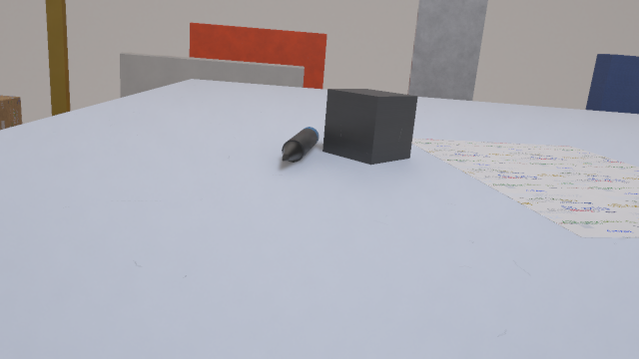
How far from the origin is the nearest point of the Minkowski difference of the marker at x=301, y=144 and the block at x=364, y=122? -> 0.7 centimetres.
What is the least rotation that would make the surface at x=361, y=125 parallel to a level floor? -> 90°.
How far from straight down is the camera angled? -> 75°.
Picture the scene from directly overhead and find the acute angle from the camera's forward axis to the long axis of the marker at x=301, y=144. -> 8°.
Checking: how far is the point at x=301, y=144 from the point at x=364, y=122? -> 5.7 centimetres.
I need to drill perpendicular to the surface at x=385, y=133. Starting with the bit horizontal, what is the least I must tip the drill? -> 0°.
